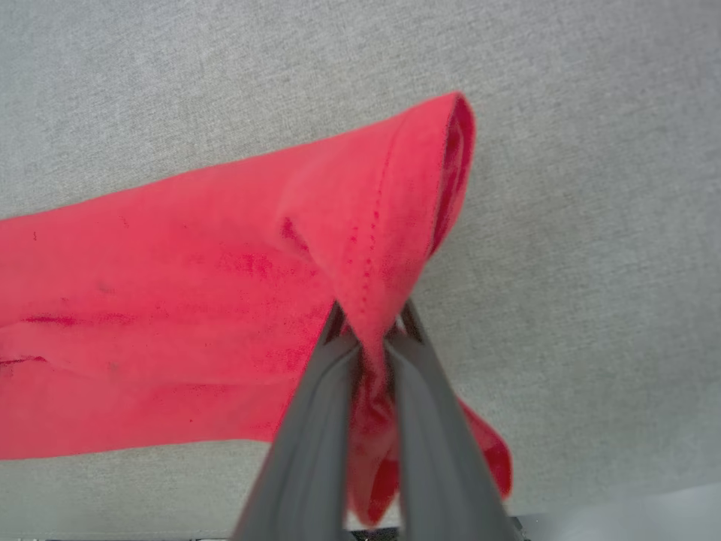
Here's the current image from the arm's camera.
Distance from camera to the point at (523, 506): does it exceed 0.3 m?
no
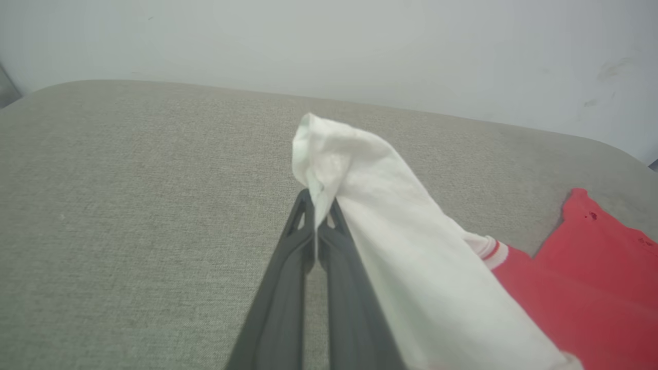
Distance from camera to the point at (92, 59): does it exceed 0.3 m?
yes
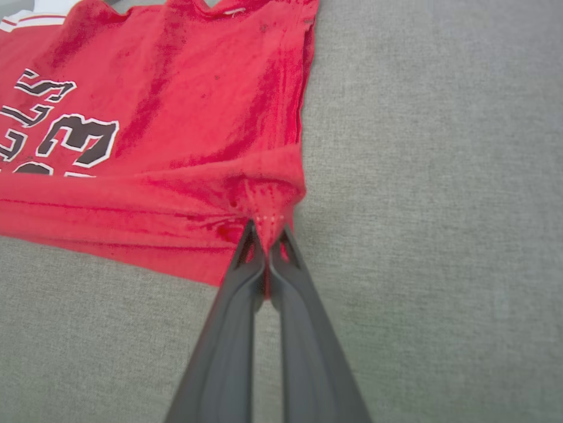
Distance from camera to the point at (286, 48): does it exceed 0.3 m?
no
